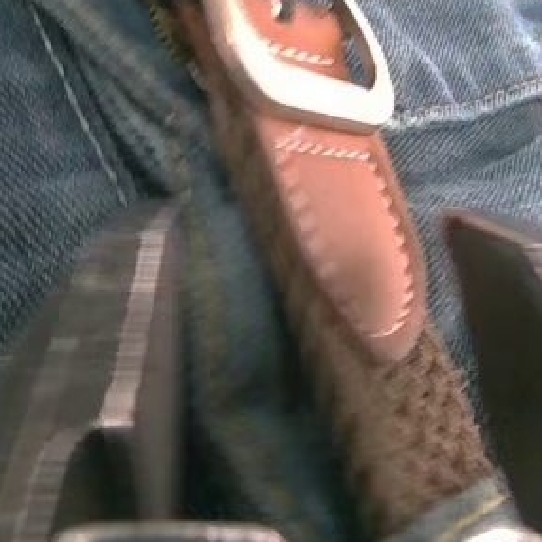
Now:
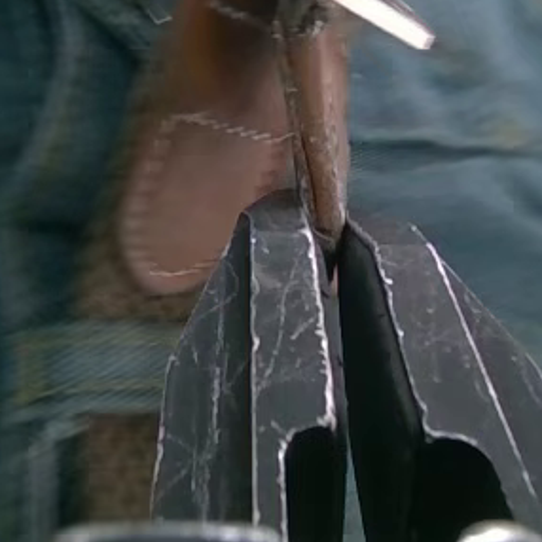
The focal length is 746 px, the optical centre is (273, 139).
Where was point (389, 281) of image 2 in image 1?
on the gripper
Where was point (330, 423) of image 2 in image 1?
on the gripper
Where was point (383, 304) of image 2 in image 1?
on the gripper
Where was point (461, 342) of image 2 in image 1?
on the gripper
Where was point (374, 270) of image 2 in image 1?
on the gripper
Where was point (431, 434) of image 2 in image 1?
on the gripper
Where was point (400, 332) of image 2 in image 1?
on the gripper
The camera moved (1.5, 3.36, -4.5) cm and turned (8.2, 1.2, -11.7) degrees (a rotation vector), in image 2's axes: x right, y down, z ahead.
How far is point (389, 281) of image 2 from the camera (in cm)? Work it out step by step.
Same point in image 1: it moves with the camera, so can't triangulate
Depth by eye ≈ 7.4 cm
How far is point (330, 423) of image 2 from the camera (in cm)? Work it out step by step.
Same point in image 1: it moves with the camera, so can't triangulate
Depth by eye ≈ 5.9 cm
